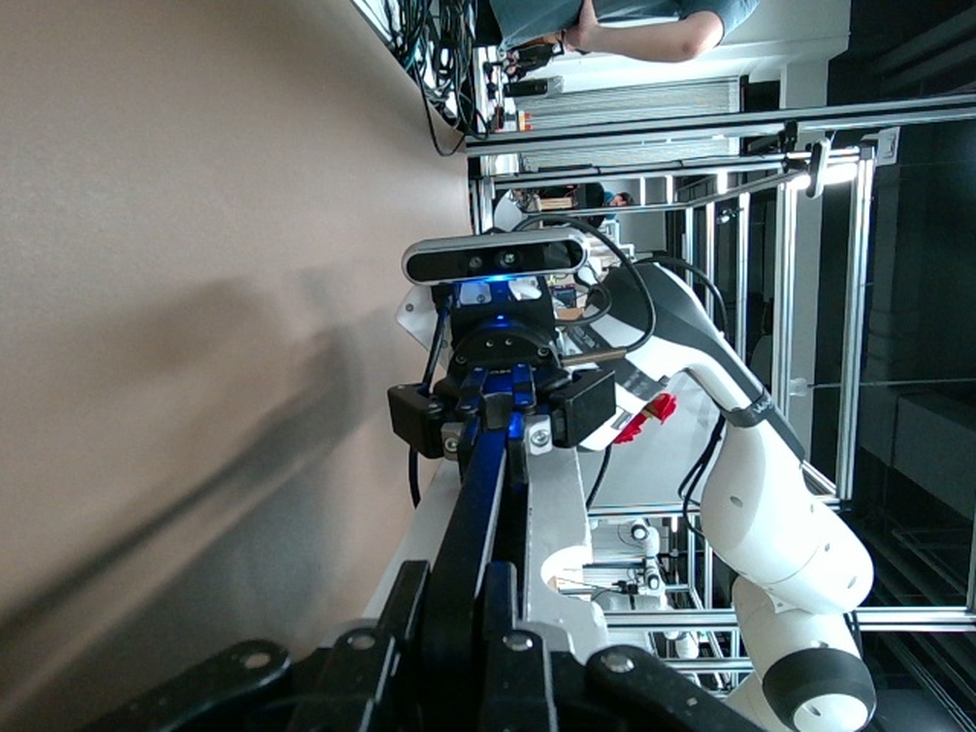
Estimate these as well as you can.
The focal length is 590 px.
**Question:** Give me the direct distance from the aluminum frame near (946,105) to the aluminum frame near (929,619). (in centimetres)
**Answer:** It comes to 121 centimeters.

